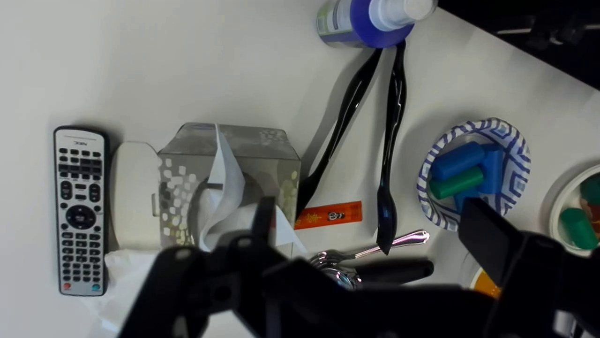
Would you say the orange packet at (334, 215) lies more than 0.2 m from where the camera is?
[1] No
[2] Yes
[2]
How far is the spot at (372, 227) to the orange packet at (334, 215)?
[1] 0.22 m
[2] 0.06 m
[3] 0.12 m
[2]
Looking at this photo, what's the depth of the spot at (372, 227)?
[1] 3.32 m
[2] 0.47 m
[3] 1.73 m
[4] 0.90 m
[2]
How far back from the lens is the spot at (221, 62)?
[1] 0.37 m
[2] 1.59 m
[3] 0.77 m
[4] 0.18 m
[1]
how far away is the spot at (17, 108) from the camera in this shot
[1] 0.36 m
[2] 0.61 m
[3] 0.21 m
[1]
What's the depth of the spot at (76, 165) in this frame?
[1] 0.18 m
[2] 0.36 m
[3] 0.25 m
[2]
